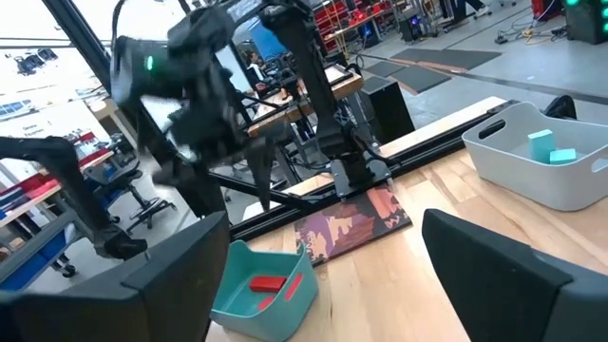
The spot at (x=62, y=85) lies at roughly 4.02 m from the camera.
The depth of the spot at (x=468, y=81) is 3.23 m.
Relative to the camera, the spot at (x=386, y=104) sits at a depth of 2.44 m.
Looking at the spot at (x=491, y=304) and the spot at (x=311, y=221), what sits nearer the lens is the spot at (x=491, y=304).
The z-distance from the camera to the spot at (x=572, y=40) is 2.94 m.
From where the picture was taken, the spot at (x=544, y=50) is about 3.04 m away.
